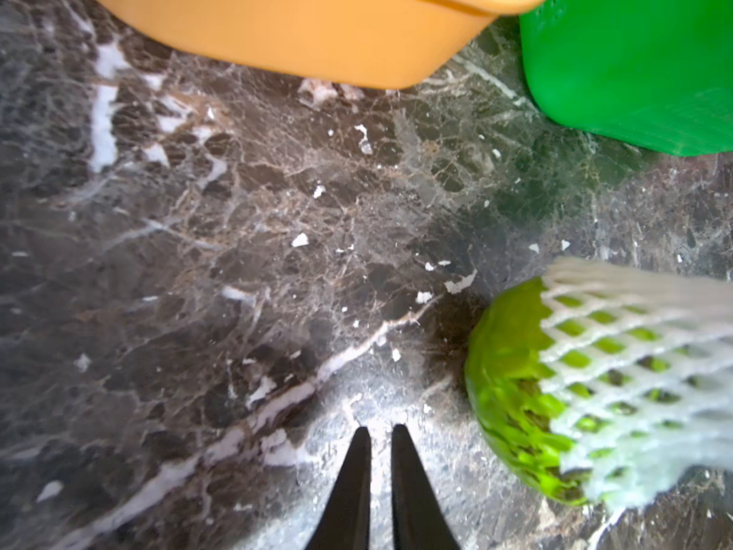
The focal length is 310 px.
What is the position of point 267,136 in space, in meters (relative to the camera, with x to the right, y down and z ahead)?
(-0.037, -0.049, 0.116)

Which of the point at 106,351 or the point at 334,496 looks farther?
the point at 106,351

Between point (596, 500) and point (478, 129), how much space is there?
15.4 centimetres

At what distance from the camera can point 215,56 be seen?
101 mm

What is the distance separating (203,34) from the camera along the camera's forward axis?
0.298 ft

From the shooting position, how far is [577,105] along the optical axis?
0.16 metres

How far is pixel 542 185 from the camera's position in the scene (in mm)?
179

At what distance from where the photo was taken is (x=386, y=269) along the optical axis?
13.3 centimetres

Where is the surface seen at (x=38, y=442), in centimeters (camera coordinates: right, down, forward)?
(-8.7, 4.2, 8.7)

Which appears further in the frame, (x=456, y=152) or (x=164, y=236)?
(x=456, y=152)

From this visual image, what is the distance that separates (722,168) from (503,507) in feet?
1.27

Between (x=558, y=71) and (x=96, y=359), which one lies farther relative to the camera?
(x=558, y=71)

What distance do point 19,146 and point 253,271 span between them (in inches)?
2.69

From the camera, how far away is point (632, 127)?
0.17 meters

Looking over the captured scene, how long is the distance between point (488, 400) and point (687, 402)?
53 mm

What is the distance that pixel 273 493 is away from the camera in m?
0.11

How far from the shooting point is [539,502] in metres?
0.16
